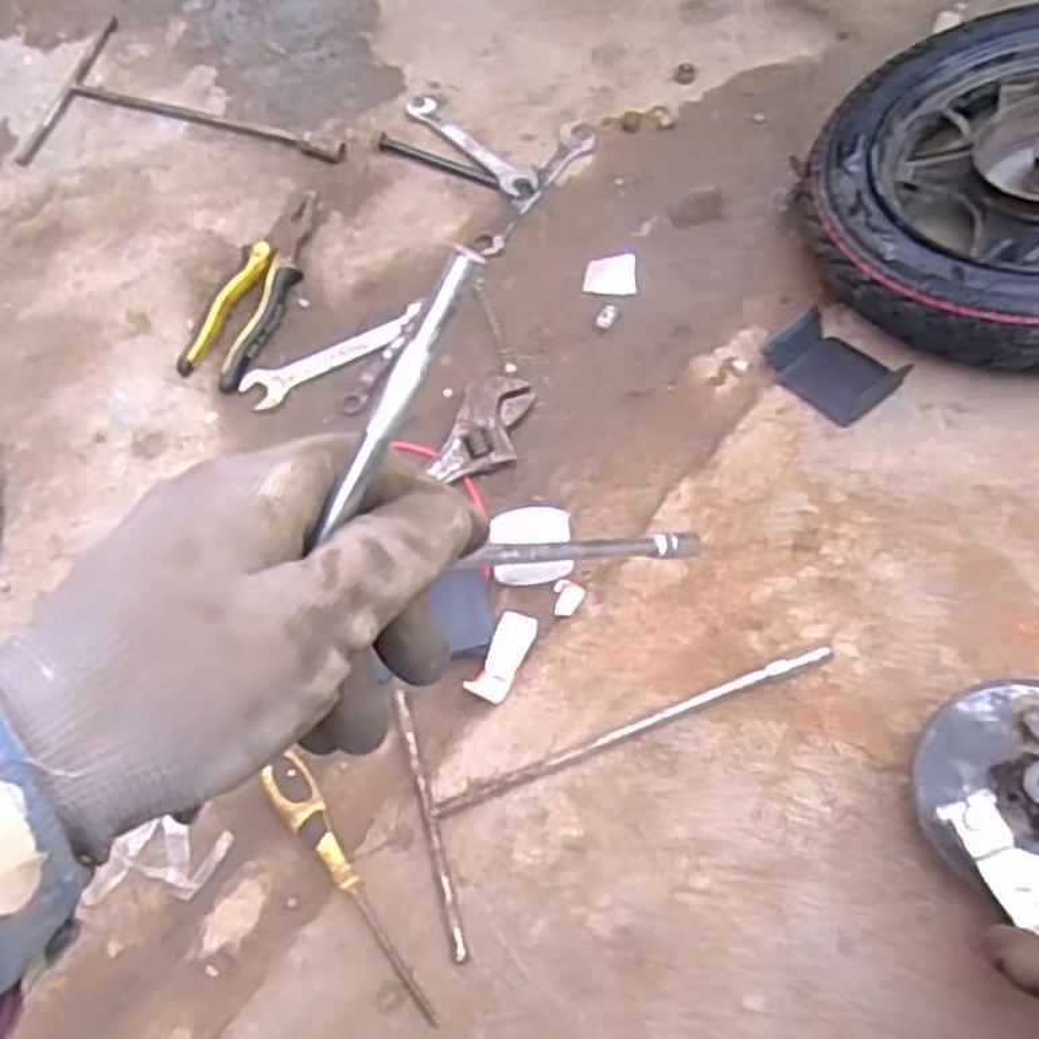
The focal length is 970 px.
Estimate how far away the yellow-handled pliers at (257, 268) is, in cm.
82.6
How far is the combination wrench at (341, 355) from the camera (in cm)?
81.7
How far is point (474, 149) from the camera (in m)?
0.873
